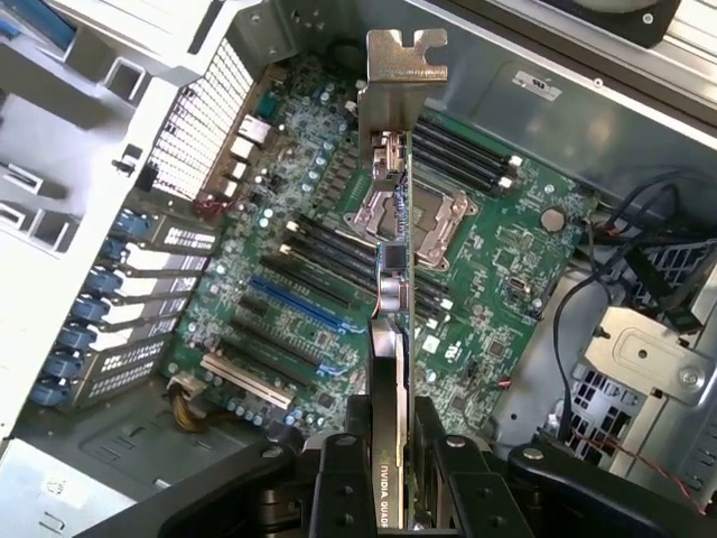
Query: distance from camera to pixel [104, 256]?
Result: 279 mm
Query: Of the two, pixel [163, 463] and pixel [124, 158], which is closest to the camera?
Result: pixel [124, 158]
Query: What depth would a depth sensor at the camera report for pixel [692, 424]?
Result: 303 mm
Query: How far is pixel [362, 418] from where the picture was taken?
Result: 134 mm
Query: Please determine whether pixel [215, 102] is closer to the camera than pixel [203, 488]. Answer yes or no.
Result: no
